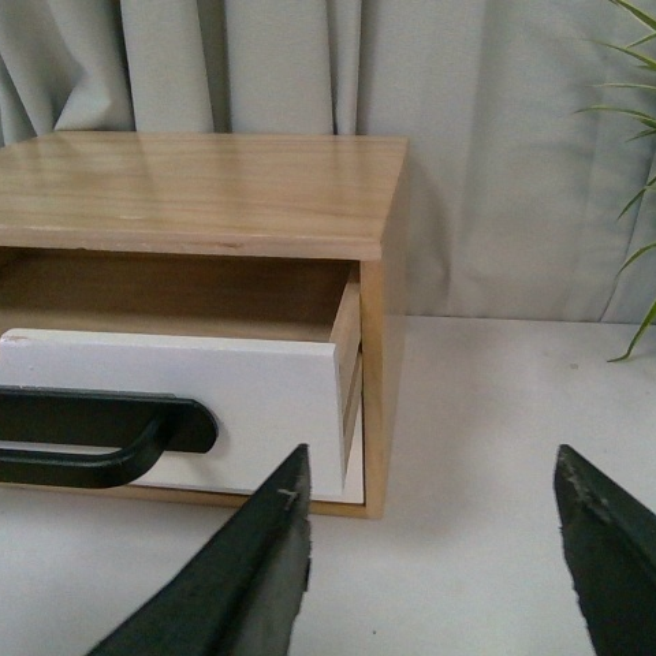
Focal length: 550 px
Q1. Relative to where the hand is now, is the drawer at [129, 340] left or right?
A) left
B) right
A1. A

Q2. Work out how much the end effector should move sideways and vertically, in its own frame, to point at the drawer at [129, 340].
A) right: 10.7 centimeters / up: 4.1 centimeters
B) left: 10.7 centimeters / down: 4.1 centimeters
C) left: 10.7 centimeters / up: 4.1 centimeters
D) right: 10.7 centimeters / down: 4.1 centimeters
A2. B

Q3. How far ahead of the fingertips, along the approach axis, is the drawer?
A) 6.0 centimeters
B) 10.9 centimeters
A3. B

